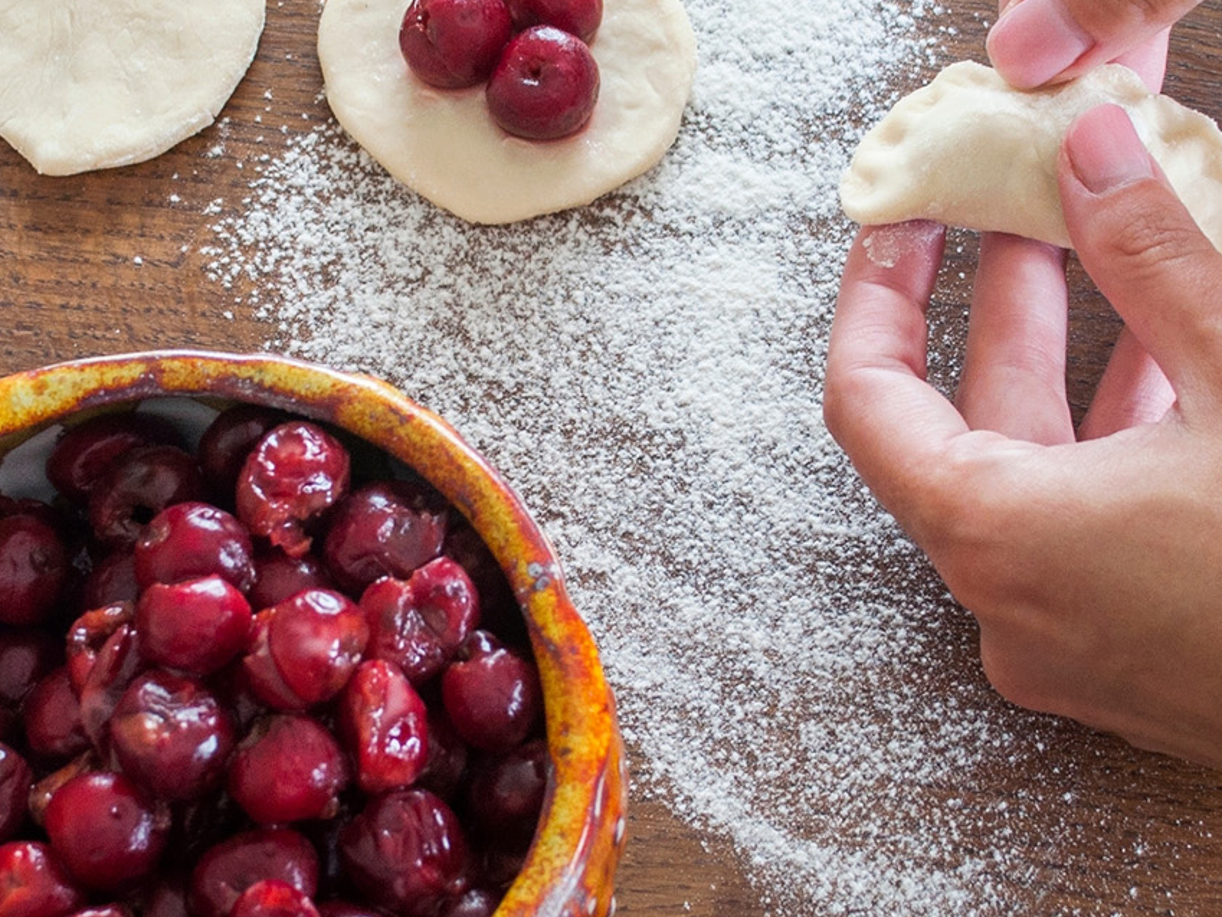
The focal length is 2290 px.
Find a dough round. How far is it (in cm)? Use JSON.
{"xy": [458, 117], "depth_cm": 48.9}
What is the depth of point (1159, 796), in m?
0.455
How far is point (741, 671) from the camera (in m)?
0.460
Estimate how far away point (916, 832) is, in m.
0.451
